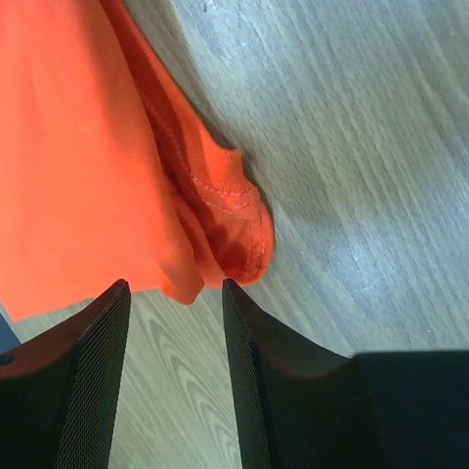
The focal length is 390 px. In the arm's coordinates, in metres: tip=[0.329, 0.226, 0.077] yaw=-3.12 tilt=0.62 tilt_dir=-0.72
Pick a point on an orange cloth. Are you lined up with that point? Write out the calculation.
Orange cloth: pixel (57, 151)
Where the gripper would land if it went straight down: (214, 246)
Offset right in the image ≈ -0.088 m
Offset up in the image ≈ 0.035 m
Image right, in the arm's axes = (cos(yaw), sin(yaw)) = (cos(-3.12), sin(-3.12)) = (-1.000, -0.022)
Image up, in the arm's axes = (-sin(yaw), cos(yaw)) = (0.022, -1.000)
Move = offset right · image right + offset up · image up = -0.088 · (-1.000, -0.022) + 0.035 · (0.022, -1.000) = (0.089, -0.033) m
Goal = tip + move = (0.329, 0.226) + (0.089, -0.033) = (0.418, 0.193) m
Distance to move = √(0.089² + (-0.033)²) = 0.095 m
Lined up (within 0.02 m)? 0.095 ≥ 0.02, so no
